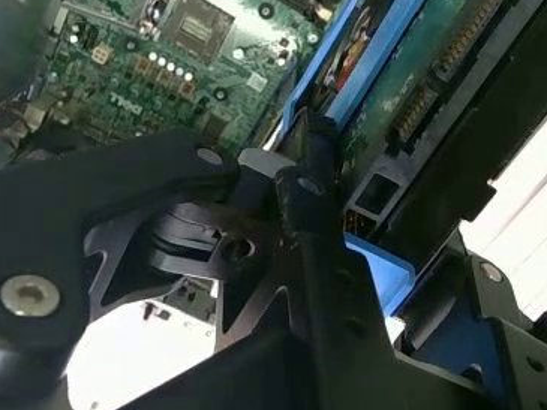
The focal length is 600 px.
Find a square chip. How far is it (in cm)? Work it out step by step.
Location: (200, 27)
Edges: (173, 12), (222, 41)
Span in the image = √((222 - 173)² + (41 - 12)²) = 57 px
Physical span ≈ 4.0 cm
Depth = focal length · physical span / span in the image = 600 · 4.0 / 57 = 42.1 cm
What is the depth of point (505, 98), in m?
0.120
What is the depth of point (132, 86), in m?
0.461
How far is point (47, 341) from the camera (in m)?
0.065
